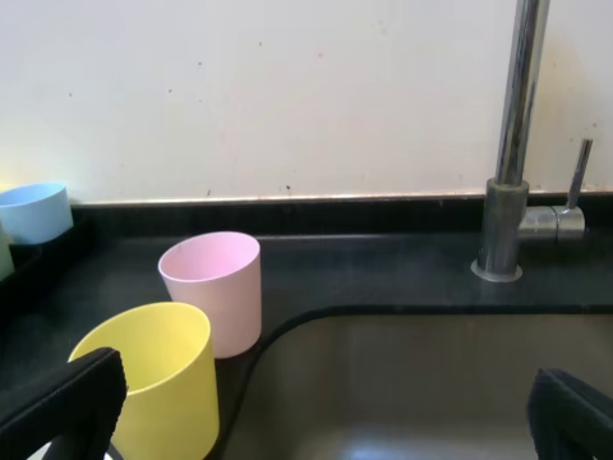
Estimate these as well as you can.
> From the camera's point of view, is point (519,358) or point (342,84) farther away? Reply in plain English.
Point (342,84).
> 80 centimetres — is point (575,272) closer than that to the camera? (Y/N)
Y
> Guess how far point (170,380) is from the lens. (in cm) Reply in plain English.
Looks like 21.7 centimetres.
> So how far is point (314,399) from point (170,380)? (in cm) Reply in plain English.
About 22.3 centimetres apart.
